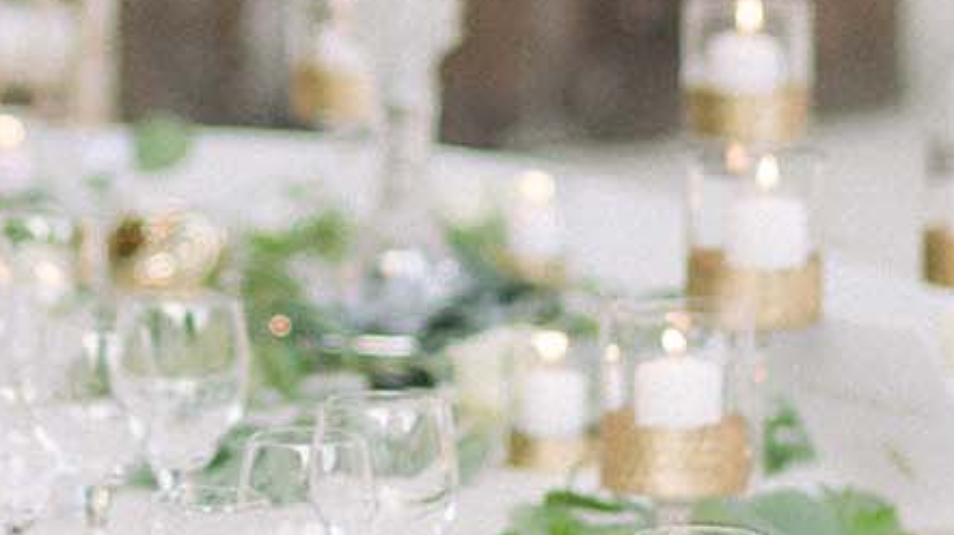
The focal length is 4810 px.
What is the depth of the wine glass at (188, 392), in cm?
303.3
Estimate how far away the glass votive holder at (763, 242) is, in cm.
356.1
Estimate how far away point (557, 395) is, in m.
3.45
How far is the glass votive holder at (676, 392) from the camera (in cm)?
313.9
